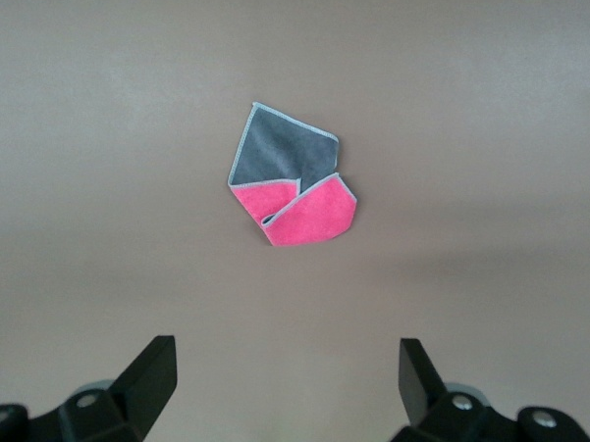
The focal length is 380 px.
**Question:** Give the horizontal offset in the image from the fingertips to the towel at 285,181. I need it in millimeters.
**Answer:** 31 millimeters to the left

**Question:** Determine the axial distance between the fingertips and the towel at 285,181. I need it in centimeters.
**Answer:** 40.0 centimeters

